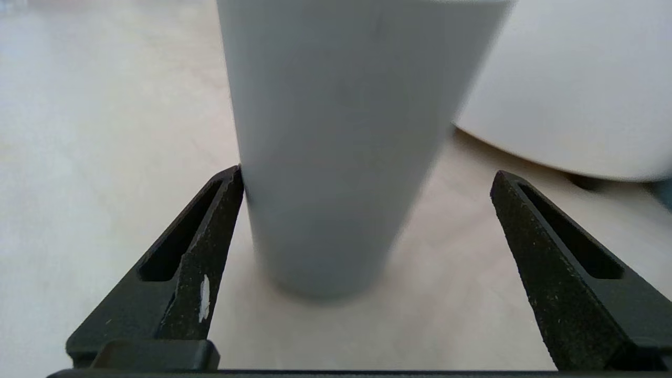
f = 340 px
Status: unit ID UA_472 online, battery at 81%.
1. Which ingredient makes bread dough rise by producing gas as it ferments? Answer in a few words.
Yeast
2. Quick one: depth of the spot at pixel (486, 216)? Answer in a sentence.
The camera is 20.8 centimetres from the spot at pixel (486, 216).
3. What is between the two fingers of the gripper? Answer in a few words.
A grey tapered cup
4. Which is the more distant of the spot at pixel (521, 105) and the cup @ (336, 147)? Answer in a sentence.
The spot at pixel (521, 105) is further.
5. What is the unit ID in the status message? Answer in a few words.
UA_472
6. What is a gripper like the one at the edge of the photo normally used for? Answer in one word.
Grasping
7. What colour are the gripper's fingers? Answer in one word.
Black
8. What's the as-the-crow-flies distance from the spot at pixel (334, 107) to the spot at pixel (486, 216)? Tell me briefly.
About 15.6 centimetres, straight-line.
9. distance the cup @ (336, 147) and the spot at pixel (593, 117)
Tell me briefly.
Approximately 20.0 centimetres.
